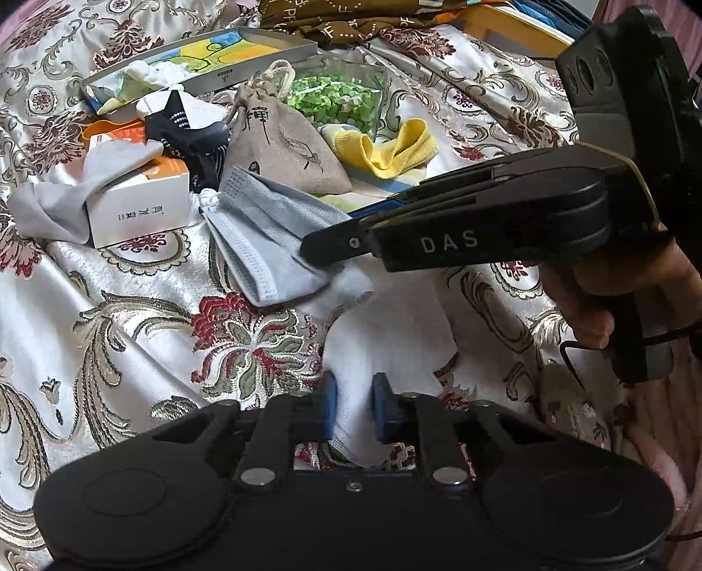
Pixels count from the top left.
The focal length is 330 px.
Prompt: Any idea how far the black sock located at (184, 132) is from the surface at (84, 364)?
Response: About 7.0 in

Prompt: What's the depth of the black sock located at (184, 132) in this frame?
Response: About 7.8 in

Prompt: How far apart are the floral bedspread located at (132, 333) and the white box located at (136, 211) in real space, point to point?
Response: About 3.6 in

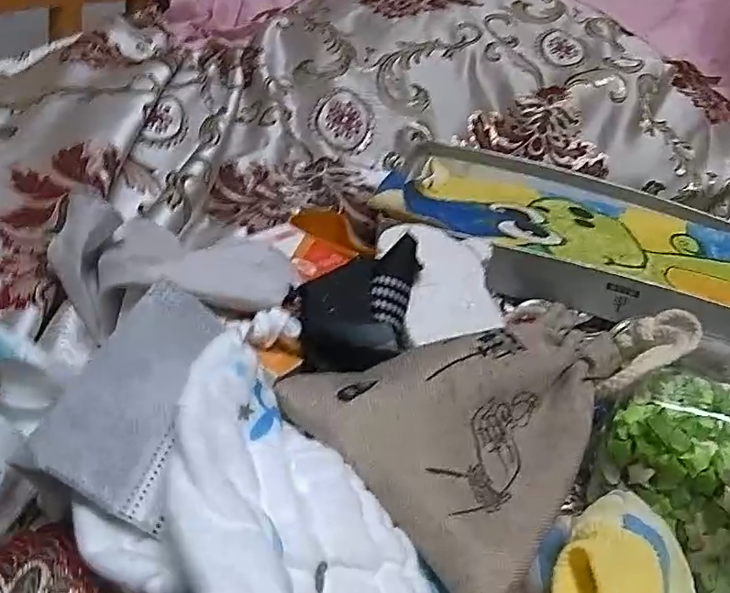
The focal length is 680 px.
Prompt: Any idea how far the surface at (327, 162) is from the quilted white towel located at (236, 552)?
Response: About 19.5 in

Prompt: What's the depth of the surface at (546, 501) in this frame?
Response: About 8.7 in

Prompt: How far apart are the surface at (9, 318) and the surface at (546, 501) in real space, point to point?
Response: About 8.9 in

